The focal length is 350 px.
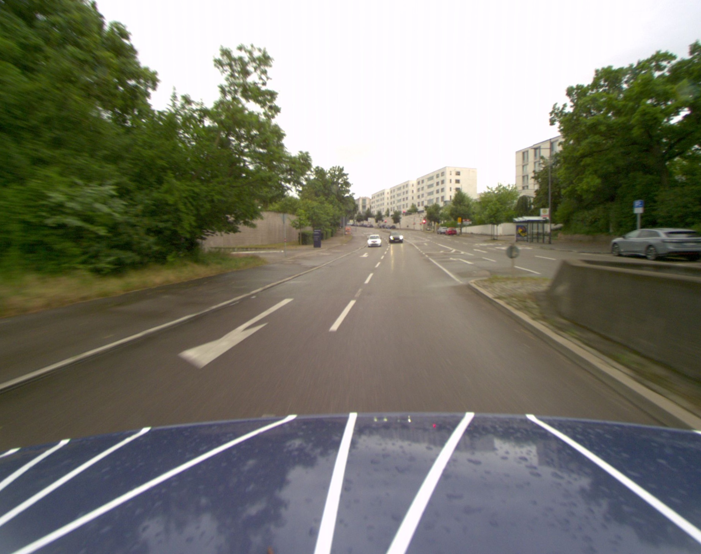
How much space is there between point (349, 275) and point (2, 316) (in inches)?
438

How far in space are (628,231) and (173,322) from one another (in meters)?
35.0

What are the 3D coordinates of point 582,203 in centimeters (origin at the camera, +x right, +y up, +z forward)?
(2711, 871, 3928)

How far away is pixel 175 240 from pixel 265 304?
6.83 metres

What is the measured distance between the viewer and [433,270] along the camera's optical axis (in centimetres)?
1612

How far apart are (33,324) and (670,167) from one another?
157 feet

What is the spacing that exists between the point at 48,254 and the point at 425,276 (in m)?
12.0

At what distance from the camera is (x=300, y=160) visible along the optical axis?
44.5ft

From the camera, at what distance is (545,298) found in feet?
25.6

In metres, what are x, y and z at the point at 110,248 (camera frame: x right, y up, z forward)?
(-7.15, 0.89, 10.35)

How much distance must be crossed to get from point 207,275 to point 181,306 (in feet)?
19.6

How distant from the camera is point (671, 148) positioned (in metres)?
27.3

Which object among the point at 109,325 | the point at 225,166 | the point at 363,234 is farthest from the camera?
the point at 363,234

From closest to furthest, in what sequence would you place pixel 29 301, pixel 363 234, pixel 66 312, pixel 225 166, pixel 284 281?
pixel 29 301 → pixel 66 312 → pixel 284 281 → pixel 225 166 → pixel 363 234

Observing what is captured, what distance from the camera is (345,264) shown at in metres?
21.0

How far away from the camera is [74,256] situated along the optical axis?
9.20 m

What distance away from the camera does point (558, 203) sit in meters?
49.6

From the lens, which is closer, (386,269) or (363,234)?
(386,269)

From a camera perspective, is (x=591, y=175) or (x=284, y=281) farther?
(x=591, y=175)

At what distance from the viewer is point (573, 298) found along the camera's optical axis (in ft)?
17.0

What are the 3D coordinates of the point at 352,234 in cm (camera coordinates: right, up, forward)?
(40, 979, 7620)

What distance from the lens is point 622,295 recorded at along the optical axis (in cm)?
409
